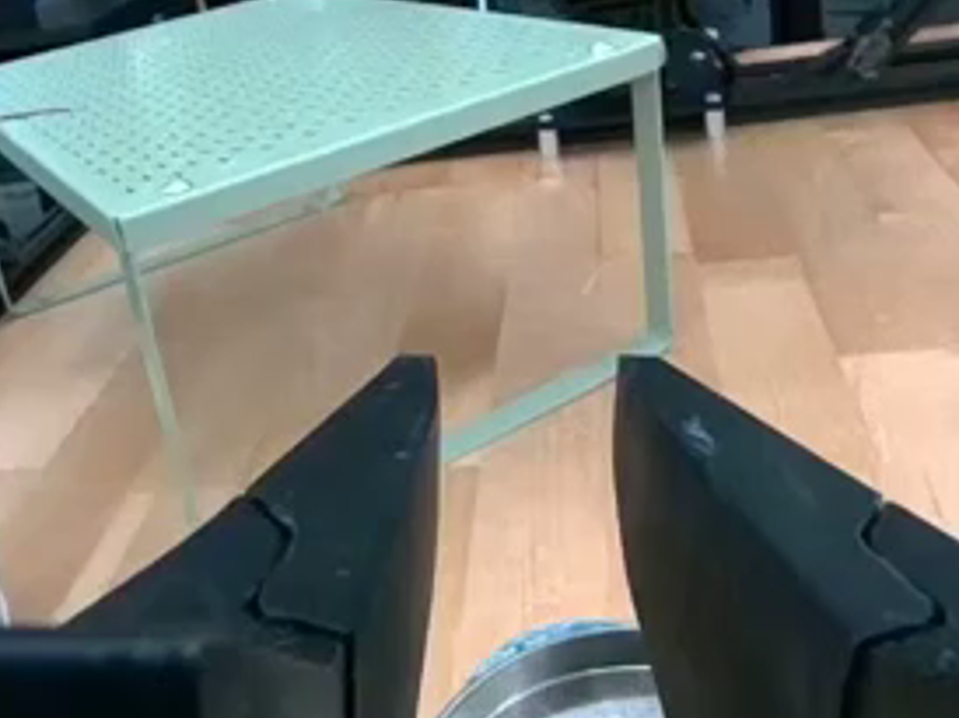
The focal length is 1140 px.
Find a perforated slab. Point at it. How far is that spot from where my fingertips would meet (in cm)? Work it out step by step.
Where the fingertips would meet: pixel (521, 408), depth ≈ 11.0 cm
Perforated slab: pixel (285, 92), depth ≈ 45.1 cm
Forward = object depth − fingertip depth = 45.1 − 11.0 = 34.1 cm
Right of the fingertips ≈ -6.2 cm
Down from the fingertips ≈ -6.5 cm
Distance = √(forward² + right² + down²) = √(34.1² + (-6.2)² + (-6.5)²) = 35.3 cm
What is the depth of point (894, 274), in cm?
50.6
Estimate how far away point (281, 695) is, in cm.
4.2
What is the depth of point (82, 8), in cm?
218.6
